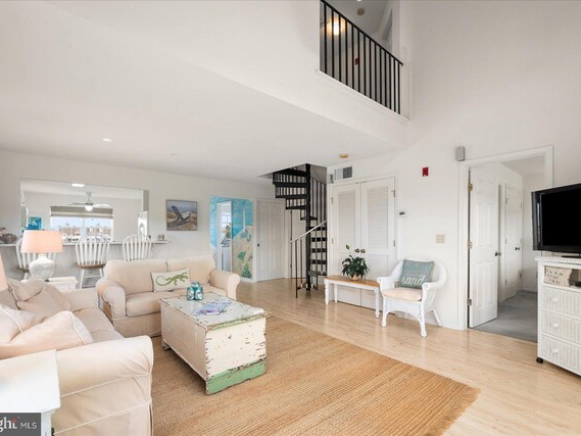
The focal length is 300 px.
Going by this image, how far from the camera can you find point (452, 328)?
3730 mm

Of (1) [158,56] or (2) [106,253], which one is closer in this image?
(1) [158,56]

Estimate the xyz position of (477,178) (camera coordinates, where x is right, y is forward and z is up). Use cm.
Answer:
(244, 386, 52)

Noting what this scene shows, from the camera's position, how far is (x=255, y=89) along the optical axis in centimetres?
243

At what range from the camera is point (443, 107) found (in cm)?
389

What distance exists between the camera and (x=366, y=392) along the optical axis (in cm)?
226

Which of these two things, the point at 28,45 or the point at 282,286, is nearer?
the point at 28,45

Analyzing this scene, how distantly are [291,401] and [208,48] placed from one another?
260cm

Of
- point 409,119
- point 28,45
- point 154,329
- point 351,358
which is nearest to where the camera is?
point 28,45

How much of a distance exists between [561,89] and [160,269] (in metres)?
5.03

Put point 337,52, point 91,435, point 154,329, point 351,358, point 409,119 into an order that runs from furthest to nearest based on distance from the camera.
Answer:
point 337,52
point 409,119
point 154,329
point 351,358
point 91,435

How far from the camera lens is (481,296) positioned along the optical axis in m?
3.95

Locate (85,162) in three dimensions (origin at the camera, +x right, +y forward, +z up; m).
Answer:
(-3.39, 5.05, 0.91)

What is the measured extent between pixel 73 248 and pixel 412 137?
5.42 m

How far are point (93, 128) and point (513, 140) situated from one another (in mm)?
4649

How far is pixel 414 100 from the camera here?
423cm

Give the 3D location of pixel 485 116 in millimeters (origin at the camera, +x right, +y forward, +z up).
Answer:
(2317, 3511, 1198)

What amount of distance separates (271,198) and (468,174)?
15.6 ft

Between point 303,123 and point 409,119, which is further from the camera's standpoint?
point 409,119

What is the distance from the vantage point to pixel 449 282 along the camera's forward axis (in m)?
3.76

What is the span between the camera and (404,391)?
2267 mm

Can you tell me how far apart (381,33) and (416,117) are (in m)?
2.41

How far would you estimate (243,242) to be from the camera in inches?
297
